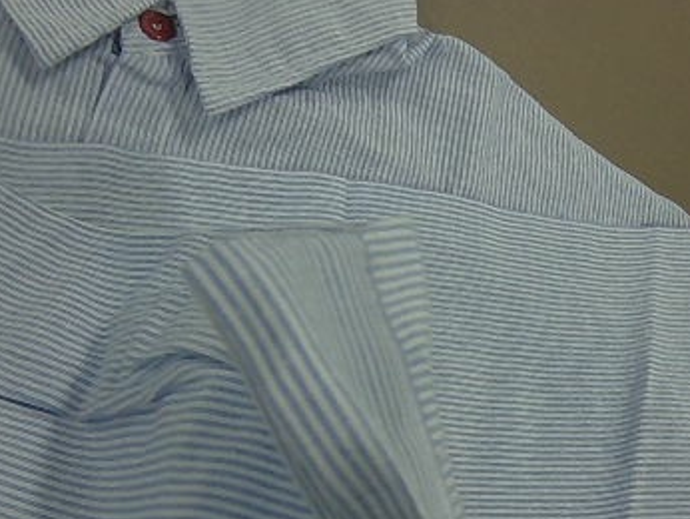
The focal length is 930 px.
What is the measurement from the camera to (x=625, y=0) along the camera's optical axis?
44.8 centimetres

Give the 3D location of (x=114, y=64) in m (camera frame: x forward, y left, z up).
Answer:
(0.327, 0.079, 0.067)

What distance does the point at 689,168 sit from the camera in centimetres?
43.0

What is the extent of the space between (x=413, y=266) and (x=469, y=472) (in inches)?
4.84

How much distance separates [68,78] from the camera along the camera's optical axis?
320 mm

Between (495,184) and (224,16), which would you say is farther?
(495,184)

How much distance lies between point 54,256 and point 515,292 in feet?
0.564

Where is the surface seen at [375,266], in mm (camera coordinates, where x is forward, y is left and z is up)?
(225, -8, -2)

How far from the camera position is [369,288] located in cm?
21.7

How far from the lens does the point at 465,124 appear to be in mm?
381

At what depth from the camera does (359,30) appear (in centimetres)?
36.0

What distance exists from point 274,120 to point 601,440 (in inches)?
6.94

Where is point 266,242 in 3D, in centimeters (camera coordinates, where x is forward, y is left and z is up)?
(20.4, 1.7, 0.4)

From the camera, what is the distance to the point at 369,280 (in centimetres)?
21.9

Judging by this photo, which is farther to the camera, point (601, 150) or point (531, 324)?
point (601, 150)

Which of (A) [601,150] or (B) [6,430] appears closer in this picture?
(B) [6,430]

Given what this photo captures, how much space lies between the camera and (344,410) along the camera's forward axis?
184 millimetres

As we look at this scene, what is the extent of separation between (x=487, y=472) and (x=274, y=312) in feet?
0.559

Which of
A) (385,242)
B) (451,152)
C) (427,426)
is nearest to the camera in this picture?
(427,426)

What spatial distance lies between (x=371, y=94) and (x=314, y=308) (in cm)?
19.1

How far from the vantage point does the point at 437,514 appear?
0.177 meters

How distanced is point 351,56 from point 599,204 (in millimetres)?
128

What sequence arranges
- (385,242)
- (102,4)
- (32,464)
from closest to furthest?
(385,242), (32,464), (102,4)
